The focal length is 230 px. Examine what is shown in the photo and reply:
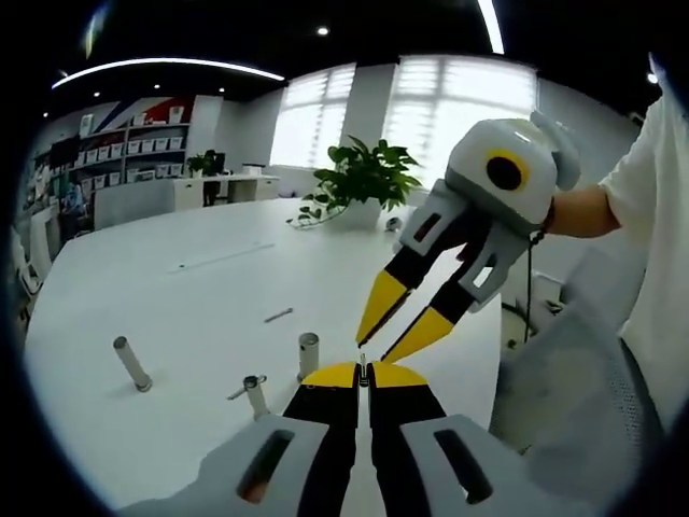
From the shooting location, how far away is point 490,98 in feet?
5.489

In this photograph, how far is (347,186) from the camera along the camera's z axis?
31.06 inches

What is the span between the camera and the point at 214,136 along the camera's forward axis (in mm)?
3764

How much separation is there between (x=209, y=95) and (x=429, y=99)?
4.706 meters

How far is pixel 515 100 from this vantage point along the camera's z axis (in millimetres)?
1519

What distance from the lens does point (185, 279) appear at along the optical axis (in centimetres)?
34.4

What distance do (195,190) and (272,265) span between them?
259.4cm

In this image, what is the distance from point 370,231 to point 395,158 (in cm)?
29.8

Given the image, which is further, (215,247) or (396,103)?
(396,103)

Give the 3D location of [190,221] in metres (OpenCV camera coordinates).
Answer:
(-0.625, -0.153, 0.660)

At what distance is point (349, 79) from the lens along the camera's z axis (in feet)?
8.502

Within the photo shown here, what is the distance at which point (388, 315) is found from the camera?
0.136m

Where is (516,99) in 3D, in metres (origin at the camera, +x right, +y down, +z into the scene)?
(1.665, -1.736, 1.508)

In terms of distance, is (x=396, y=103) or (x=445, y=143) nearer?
(x=445, y=143)

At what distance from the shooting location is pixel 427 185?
2.333 m

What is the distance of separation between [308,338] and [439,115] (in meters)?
2.694

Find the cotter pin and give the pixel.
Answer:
[363, 361]

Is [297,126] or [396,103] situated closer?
[396,103]
